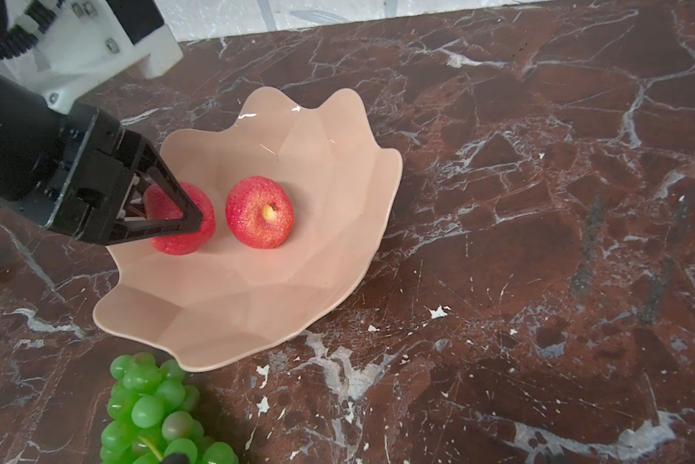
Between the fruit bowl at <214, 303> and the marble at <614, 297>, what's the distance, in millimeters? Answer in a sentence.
Between the fruit bowl at <214, 303> and the marble at <614, 297>, the distance is 296mm.
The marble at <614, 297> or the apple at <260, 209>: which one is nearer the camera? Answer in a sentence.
Between the marble at <614, 297> and the apple at <260, 209>, the one closer to the camera is the marble.
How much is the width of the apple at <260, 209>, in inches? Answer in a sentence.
A gripper closing on the apple at <260, 209> needs an opening of about 2.1in.
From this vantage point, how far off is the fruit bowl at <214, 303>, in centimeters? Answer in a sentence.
From the viewpoint of this photo, the fruit bowl at <214, 303> is 29.3cm away.
